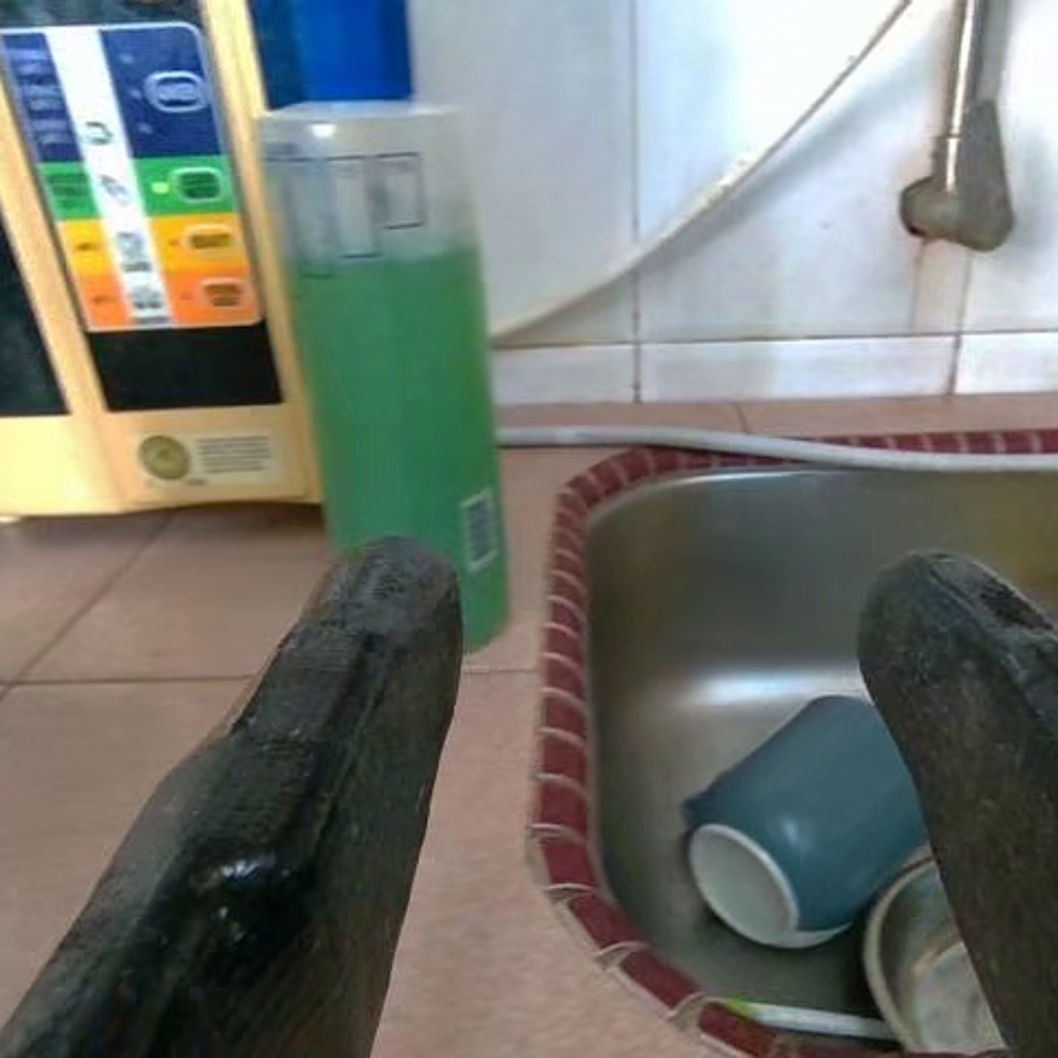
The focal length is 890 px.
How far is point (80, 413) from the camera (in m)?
0.337
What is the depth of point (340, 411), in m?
0.259
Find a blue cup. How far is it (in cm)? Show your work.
Position in the image: (807, 814)
Edges: (750, 755), (868, 903)
Span in pixels = sqrt((868 - 750)^2 + (903 - 755)^2) = 189 px
True span: about 7.3 cm
Distance = focal length * true span / span in pixels = 890 * 7.3 / 189 = 34.4 cm
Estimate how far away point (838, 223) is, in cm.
48.1
